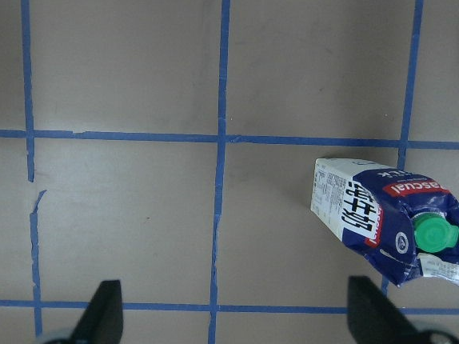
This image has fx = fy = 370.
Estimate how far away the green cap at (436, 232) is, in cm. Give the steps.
Actual span ≈ 3.2 cm
Opposite edges: (436, 214), (436, 251)
Span in the image = 251 − 214 = 37 px
Depth = focal length × actual span ÷ span in the image = 370 × 3.2 ÷ 37 = 32.0 cm
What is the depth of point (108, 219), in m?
0.496
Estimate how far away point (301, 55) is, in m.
0.463
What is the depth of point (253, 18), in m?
0.454
